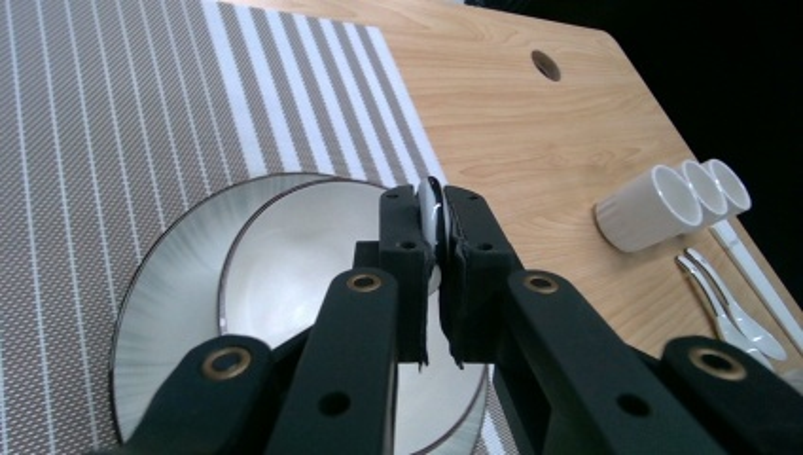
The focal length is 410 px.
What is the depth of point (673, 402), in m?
0.050
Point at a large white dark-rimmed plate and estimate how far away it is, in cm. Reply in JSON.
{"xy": [169, 313], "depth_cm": 18.1}
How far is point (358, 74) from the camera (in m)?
0.331
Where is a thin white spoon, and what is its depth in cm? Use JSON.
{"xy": [756, 334], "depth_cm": 42.9}
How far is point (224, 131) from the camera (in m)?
0.249
